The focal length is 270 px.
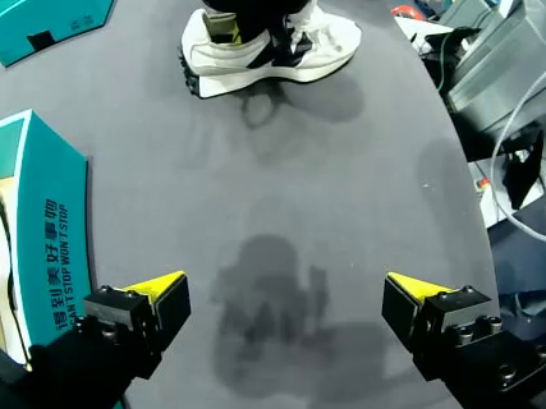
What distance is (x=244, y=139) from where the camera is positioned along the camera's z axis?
0.353m

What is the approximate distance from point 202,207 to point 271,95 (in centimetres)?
18.9

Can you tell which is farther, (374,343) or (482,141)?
(482,141)

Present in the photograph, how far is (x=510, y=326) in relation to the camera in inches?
40.17

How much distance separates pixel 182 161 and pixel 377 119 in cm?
29.7

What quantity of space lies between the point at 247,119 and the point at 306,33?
146 mm

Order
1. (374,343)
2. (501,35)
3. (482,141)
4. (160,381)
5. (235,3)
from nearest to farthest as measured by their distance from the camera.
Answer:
(235,3) → (160,381) → (374,343) → (501,35) → (482,141)

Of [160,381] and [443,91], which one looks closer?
[160,381]

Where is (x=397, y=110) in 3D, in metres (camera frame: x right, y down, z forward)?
(0.205, -0.154, 0.396)

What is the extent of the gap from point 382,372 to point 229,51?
47.3 cm

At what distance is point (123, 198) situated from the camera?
0.316 meters

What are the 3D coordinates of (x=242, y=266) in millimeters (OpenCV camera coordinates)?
(-37, 74, 319)

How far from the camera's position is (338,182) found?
356 mm

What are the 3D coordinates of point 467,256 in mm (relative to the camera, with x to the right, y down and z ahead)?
(314, 93, 356)

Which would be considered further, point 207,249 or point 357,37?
point 357,37

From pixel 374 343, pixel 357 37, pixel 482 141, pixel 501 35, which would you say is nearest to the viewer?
pixel 374 343

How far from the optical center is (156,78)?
35.8cm

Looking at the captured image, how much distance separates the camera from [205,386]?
0.279 meters

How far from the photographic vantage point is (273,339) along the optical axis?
30.3 centimetres

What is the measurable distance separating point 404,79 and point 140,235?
0.498 meters

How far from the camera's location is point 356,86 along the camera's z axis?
15.57 inches

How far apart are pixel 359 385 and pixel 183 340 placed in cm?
23.8

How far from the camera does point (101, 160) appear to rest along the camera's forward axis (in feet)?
1.055
